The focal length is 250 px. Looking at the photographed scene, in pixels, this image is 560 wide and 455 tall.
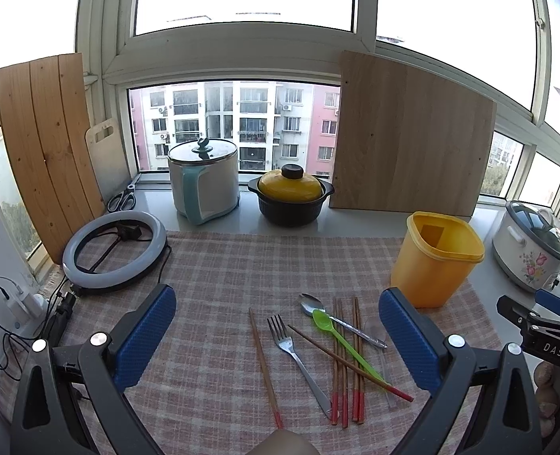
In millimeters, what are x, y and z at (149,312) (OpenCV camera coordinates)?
(-52, 35, 84)

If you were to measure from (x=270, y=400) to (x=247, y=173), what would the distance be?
616 mm

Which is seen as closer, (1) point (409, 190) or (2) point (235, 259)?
(2) point (235, 259)

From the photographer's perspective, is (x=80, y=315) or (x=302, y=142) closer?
(x=80, y=315)

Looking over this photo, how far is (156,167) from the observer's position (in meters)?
0.709

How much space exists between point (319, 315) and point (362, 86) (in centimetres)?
50.5

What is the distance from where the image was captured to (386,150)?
56.9 centimetres

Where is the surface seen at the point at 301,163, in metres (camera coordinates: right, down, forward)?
(0.067, -0.195, 0.725)

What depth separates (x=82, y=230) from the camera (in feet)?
1.440

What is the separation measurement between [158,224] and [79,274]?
207 mm

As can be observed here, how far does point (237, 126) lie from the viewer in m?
0.653

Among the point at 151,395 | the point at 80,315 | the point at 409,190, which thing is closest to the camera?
the point at 151,395

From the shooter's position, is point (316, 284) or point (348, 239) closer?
point (316, 284)

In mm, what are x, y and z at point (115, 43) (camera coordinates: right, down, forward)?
(-443, -492, 403)

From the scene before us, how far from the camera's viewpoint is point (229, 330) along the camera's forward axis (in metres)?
0.340

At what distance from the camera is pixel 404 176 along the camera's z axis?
604 mm

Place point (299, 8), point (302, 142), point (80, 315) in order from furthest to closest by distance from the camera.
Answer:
point (302, 142), point (299, 8), point (80, 315)

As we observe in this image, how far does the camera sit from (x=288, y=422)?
233 millimetres

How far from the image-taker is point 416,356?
0.073 m

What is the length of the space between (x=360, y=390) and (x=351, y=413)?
0.036m

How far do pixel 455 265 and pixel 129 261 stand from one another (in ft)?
1.913

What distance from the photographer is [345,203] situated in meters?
0.641

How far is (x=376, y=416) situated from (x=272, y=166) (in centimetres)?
67.7
